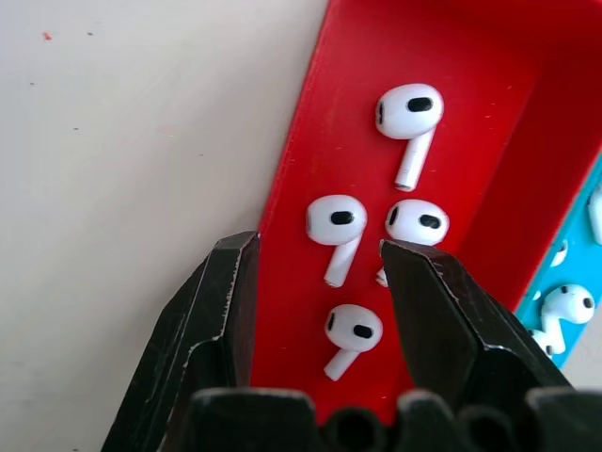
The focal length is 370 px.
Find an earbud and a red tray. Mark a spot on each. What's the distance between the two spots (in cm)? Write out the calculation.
Earbud: at (410, 108), depth ≈ 9.9 cm
Red tray: at (514, 66), depth ≈ 11.1 cm
Offset across the image ≈ 3.9 cm
Depth offset = 11.1 − 9.9 = 1.2 cm
Straight-line distance = √(offset across the image² + depth offset²) = √(3.9² + 1.2²) = 4.1 cm
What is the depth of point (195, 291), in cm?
7.2
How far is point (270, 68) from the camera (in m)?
0.102
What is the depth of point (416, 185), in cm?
11.7
